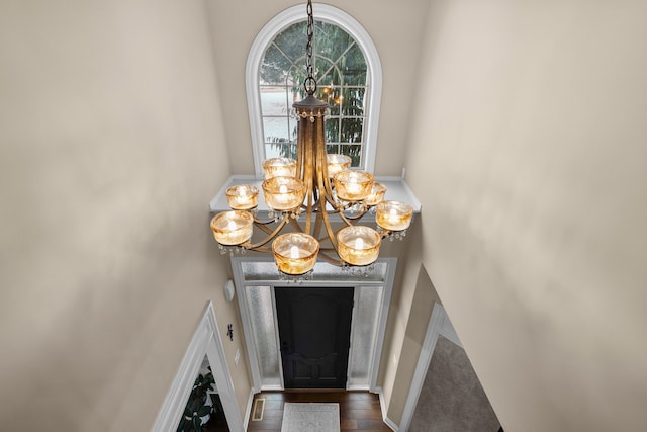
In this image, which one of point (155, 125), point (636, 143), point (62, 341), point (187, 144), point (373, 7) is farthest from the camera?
point (373, 7)

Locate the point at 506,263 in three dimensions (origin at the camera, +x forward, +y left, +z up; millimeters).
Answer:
(1559, -931, -241)

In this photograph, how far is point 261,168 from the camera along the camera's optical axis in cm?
347

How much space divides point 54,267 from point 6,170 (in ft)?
1.29

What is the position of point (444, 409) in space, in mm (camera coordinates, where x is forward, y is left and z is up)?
(3742, -1472, -2352)

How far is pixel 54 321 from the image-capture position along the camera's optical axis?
121 cm

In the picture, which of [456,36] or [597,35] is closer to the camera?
[597,35]

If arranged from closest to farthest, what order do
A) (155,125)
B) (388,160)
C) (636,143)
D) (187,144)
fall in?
(636,143) < (155,125) < (187,144) < (388,160)

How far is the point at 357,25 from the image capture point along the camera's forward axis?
111 inches

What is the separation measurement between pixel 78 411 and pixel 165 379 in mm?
736

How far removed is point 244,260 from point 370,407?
2.91 meters

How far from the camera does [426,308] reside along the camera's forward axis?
10.1 ft

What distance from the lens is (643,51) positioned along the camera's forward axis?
926 mm

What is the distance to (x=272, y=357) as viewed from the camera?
4.49 metres

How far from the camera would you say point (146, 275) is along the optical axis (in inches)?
71.1

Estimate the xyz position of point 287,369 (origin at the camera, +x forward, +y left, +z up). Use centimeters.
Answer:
(454, 53, -227)

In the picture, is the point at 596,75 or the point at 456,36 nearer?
the point at 596,75

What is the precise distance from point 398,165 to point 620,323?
264cm

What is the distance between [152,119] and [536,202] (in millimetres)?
2110

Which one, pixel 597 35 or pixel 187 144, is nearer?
pixel 597 35

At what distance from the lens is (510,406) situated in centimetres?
159

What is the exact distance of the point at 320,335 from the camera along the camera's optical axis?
4.30 m

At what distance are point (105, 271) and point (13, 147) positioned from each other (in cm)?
66
